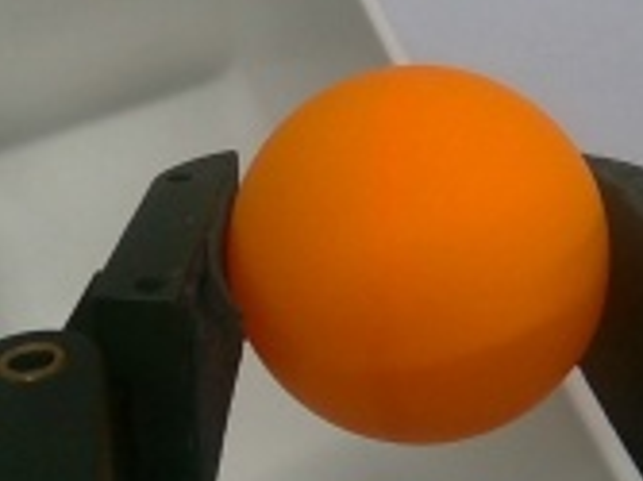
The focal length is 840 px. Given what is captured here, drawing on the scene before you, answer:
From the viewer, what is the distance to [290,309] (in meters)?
0.087

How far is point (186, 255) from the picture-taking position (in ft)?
0.269

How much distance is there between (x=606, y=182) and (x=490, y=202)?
1.9cm

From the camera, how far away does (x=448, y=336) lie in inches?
3.27

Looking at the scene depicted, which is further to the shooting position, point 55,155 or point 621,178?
point 55,155

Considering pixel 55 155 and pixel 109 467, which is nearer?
pixel 109 467

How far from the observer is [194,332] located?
7.6 cm

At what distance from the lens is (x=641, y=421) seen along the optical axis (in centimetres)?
8.7

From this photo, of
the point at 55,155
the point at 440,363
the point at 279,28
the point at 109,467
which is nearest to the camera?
the point at 109,467

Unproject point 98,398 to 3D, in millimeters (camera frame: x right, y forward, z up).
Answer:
(-18, 67, -13)

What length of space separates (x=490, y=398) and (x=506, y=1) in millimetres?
218

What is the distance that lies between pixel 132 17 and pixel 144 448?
161 millimetres

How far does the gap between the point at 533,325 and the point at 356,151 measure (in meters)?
0.025

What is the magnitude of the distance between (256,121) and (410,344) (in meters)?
0.170

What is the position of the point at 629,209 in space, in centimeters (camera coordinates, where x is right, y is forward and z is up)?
(3.3, 9.0, 0.3)

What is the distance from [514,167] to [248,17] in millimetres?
150

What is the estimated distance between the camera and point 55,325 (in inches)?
8.77

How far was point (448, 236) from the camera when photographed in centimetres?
8.3

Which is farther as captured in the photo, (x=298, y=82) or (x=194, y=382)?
(x=298, y=82)

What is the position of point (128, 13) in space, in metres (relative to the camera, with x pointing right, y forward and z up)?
(-0.050, 0.215, 0.059)

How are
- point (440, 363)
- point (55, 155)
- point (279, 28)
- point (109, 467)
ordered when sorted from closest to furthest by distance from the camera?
point (109, 467) → point (440, 363) → point (279, 28) → point (55, 155)

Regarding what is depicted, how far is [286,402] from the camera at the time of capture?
0.224m

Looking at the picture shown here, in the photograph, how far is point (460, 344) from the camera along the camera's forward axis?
83 millimetres
